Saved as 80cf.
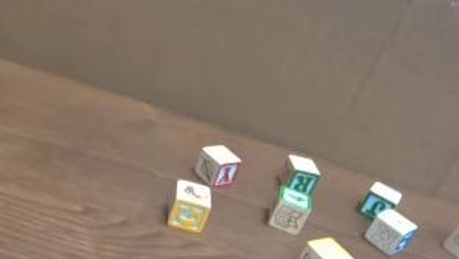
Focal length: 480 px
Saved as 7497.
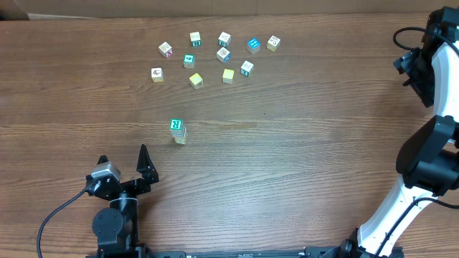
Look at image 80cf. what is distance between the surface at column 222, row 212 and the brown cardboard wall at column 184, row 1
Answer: The distance is about 26.7cm.
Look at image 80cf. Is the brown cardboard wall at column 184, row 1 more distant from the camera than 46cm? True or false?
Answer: True
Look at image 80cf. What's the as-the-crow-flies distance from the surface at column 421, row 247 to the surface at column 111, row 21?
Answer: ~43.6cm
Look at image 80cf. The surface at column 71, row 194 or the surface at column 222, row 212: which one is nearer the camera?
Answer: Closer: the surface at column 71, row 194
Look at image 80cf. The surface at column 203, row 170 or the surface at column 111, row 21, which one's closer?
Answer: The surface at column 203, row 170.
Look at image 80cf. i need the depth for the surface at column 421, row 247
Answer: Estimated at 53.1cm.
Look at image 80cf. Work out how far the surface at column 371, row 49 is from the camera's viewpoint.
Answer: Approximately 59.6cm.
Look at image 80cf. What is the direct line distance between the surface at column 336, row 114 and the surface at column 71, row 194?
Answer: They're about 36.2cm apart.
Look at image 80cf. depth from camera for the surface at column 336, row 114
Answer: The camera is 63.2cm from the surface at column 336, row 114.
